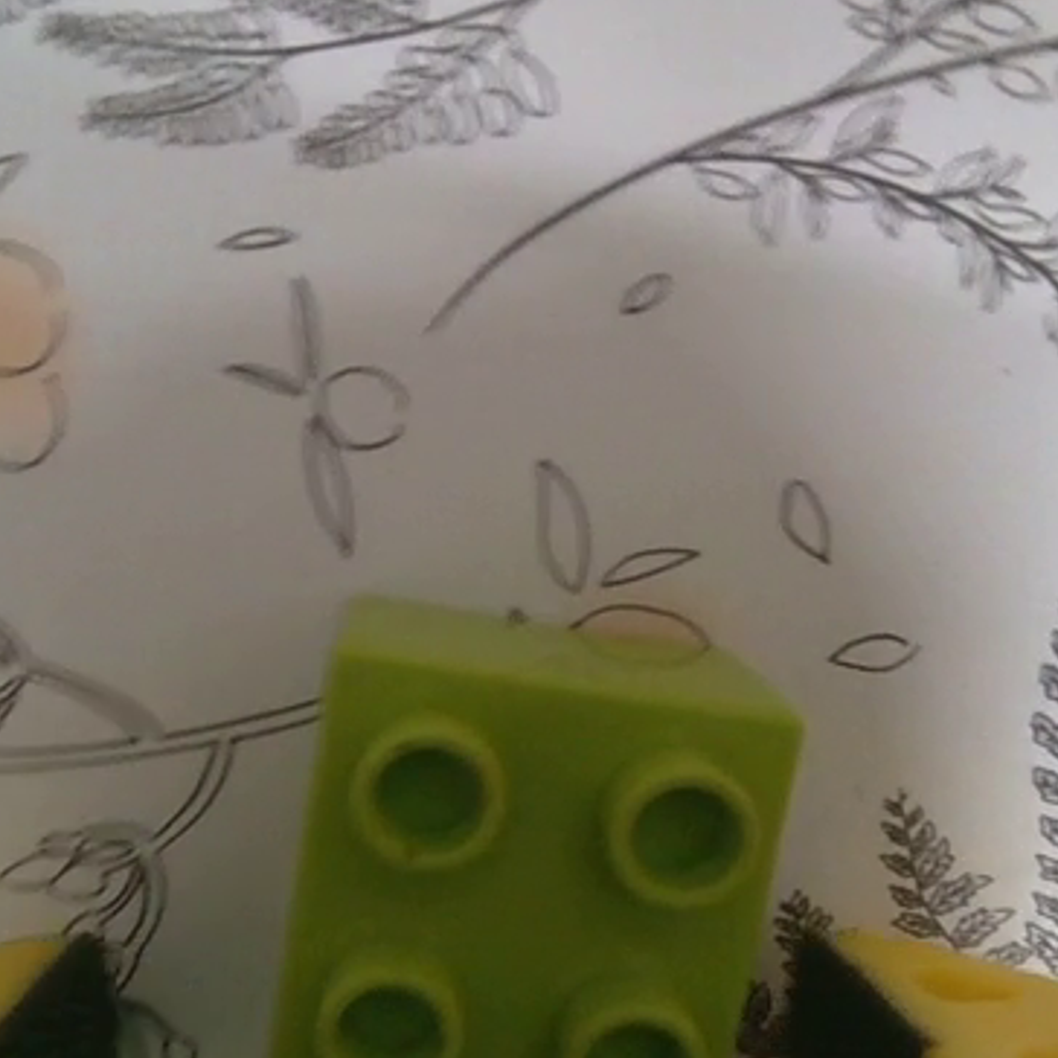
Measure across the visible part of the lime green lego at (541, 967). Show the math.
Real size ≈ 3.1 cm
Edges: (290, 928), (743, 999)
Size in pixels = sqrt((743 - 290)^2 + (999 - 928)^2) = 459 px
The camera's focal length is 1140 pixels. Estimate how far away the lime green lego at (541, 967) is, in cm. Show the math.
Distance from the camera = focal length * real size / size in pixels = 1140 * 3.1 / 459 = 7.7 cm
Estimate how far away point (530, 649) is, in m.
0.08
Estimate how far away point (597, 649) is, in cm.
8.6
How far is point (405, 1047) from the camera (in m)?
0.08
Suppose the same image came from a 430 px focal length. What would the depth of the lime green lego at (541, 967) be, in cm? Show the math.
Distance from the camera = focal length * real size / size in pixels = 430 * 3.1 / 459 = 2.9 cm
